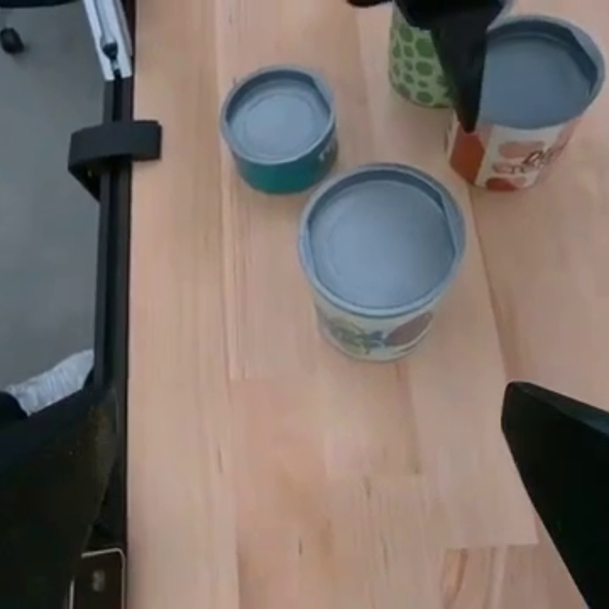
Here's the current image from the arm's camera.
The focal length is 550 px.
For the TCP to aim directly at the smaller can located at (276, 120), the required in-plane correction is six millimetres left and forty-six millimetres up.
The smaller can located at (276, 120) lies at roughly three hundred four millimetres from the camera.
